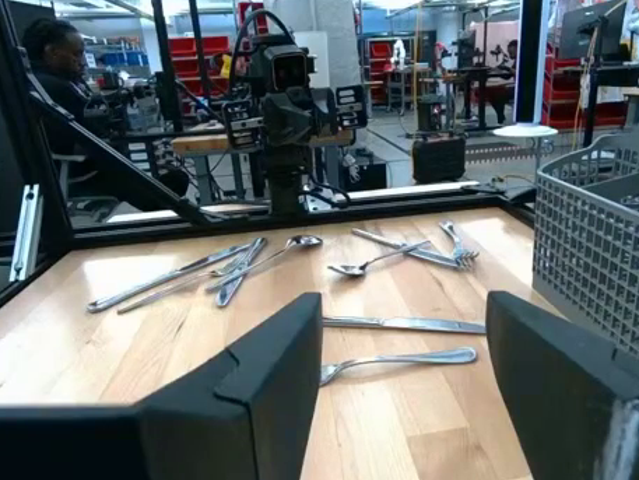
(1) Quick one: depth of the surface at (287, 393)? Measure in inches.
Solution: Looks like 3.0 inches.
(2) Of the surface at (456, 139) and the surface at (320, 284), which is a longer way from the camera?
Solution: The surface at (456, 139) is more distant.
(3) Find the depth of the surface at (597, 66). Measure in inches.
Solution: About 141.6 inches from the camera.
(4) Which of these is closer to the viewer: the surface at (424, 437) or the surface at (554, 93)?
Solution: Going with the surface at (424, 437).
(5) What's the straight distance from the surface at (375, 265) over to the surface at (554, 93)? Measure in inches.
Solution: I'd say 174.8 inches.
